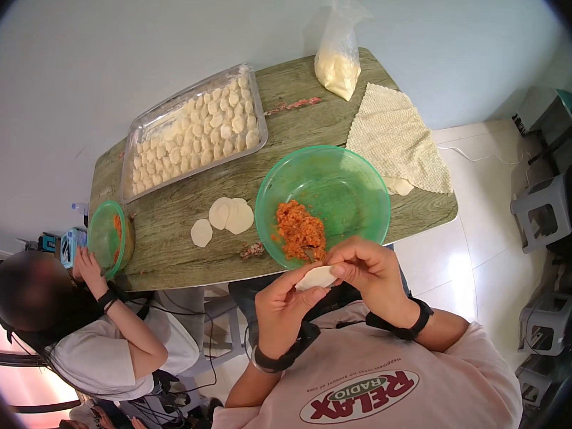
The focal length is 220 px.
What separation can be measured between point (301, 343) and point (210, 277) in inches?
10.51

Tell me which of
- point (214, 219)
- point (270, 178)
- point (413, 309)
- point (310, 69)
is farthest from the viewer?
point (310, 69)

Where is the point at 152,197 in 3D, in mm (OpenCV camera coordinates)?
(-386, -46, 548)

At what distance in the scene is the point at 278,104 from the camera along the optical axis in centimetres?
53.3

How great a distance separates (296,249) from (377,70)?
0.548 m

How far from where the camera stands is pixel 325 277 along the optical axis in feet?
0.826

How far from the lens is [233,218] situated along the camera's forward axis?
471mm

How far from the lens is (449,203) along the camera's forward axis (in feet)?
1.277

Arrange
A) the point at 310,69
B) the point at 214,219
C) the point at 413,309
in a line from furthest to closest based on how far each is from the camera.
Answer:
1. the point at 310,69
2. the point at 214,219
3. the point at 413,309

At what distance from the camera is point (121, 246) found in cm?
45.8

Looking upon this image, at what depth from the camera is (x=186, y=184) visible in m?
0.528

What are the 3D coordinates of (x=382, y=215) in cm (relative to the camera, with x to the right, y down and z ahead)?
(16.6, 0.2, 35.1)

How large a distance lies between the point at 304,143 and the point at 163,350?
62.0 cm

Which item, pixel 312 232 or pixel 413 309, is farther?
pixel 312 232

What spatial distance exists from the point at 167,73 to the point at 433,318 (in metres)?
0.948

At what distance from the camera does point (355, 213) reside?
1.401ft

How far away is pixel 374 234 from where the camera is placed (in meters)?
0.358

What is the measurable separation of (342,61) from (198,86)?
0.456m

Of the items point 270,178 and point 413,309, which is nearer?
point 413,309

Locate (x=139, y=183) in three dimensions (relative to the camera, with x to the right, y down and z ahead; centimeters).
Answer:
(-43.2, -8.7, 53.9)

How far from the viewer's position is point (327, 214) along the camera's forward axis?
0.437 meters

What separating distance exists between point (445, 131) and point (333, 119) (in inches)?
45.48
